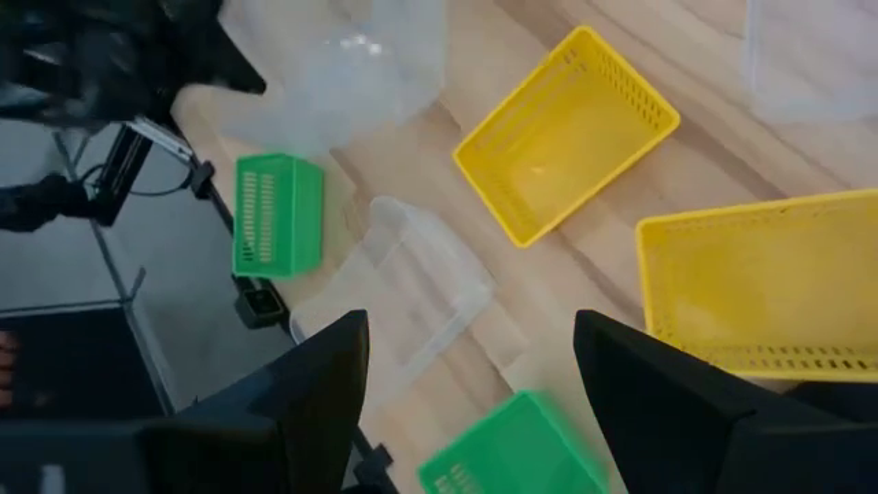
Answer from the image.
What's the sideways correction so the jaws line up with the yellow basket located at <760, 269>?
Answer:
23.2 centimeters right.
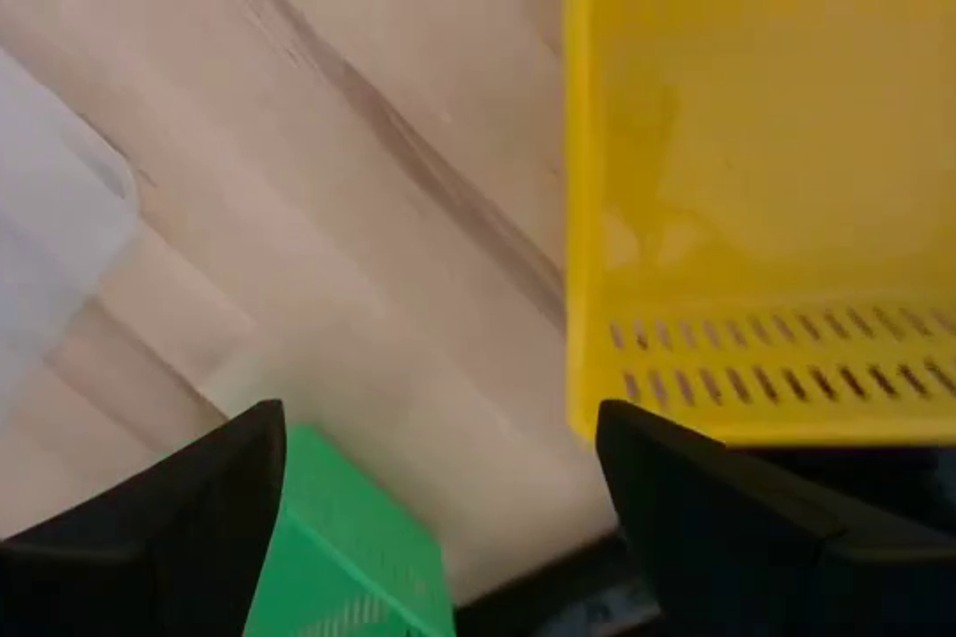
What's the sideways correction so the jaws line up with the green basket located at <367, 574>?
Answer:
2.0 centimeters left.
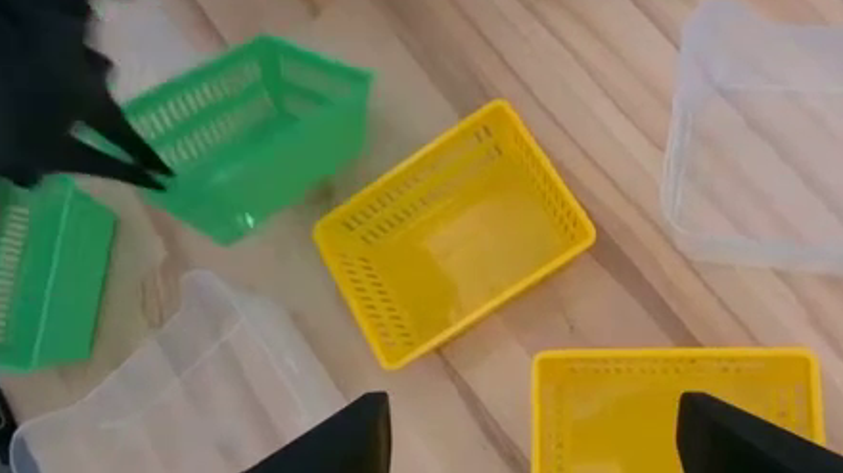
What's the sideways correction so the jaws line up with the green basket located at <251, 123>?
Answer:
17.9 centimeters left.
